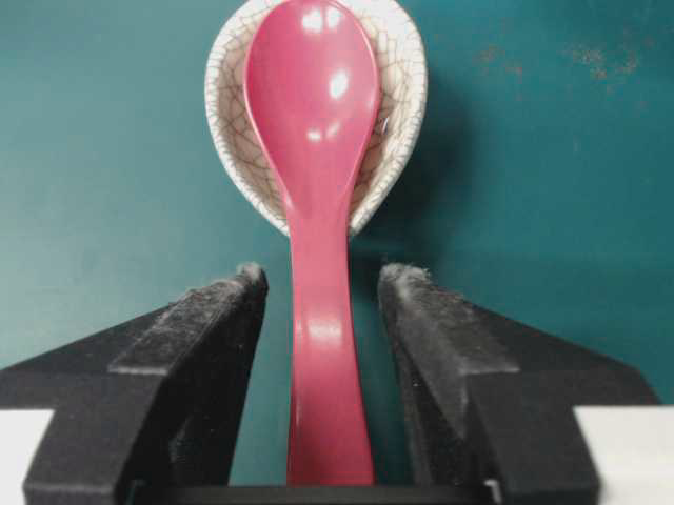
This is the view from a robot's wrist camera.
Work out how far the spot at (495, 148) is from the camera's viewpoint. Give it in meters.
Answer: 0.201 meters
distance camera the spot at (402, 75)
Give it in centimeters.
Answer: 18.9 centimeters
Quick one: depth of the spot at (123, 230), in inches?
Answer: 7.9 inches
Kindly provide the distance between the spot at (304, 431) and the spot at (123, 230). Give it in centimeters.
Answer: 8.7 centimeters
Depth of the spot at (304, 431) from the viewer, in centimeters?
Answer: 15.5 centimeters
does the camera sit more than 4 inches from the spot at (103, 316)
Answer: Yes
